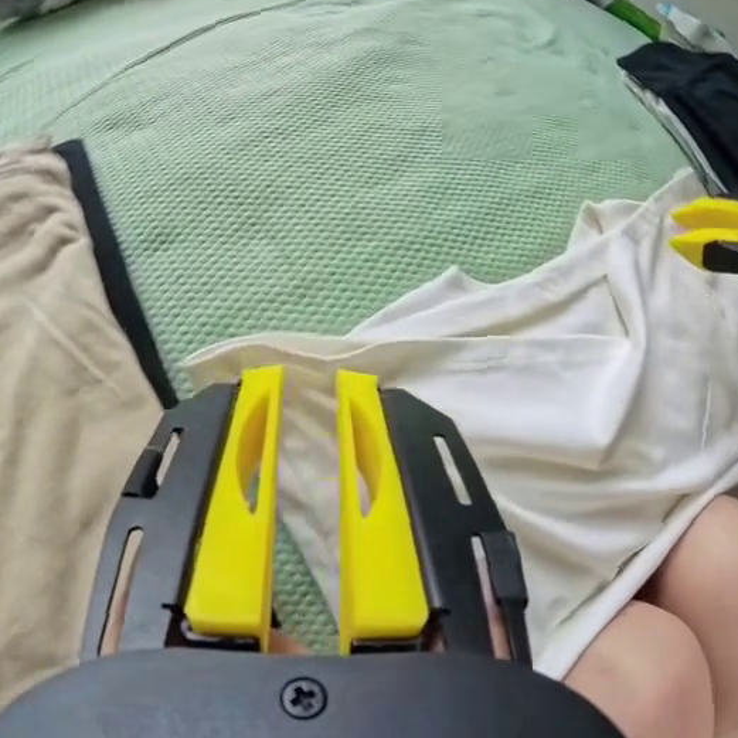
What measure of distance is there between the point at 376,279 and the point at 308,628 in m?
0.25

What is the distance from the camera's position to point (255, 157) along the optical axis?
33.0 cm

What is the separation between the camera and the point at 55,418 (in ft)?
0.55

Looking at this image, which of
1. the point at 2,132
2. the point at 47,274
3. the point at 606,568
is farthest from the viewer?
the point at 2,132

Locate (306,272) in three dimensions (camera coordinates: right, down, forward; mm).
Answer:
(-46, -73, 292)

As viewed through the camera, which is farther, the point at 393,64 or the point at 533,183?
the point at 393,64

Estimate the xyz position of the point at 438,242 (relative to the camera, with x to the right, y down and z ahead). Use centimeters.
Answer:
(5.8, -10.3, 31.8)

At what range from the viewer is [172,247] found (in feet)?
0.93

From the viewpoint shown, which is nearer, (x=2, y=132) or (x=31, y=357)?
(x=31, y=357)

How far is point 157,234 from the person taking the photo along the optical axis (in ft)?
0.94

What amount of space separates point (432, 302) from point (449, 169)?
0.502 ft

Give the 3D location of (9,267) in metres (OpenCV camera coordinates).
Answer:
(-0.239, -0.075, 0.192)

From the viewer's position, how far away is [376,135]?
0.36 m

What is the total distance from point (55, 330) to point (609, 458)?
0.39 metres

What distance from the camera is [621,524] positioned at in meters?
0.26

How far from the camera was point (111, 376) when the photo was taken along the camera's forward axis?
0.19 metres

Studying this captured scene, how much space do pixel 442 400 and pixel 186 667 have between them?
237 millimetres

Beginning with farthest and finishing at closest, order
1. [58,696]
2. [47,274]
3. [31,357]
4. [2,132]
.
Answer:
[2,132]
[47,274]
[31,357]
[58,696]

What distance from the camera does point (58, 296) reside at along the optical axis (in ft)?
0.63

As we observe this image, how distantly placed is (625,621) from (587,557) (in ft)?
0.21

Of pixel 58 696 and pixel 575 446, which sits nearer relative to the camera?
pixel 58 696

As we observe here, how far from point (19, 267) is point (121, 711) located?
0.928ft

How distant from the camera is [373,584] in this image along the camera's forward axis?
0.220 ft
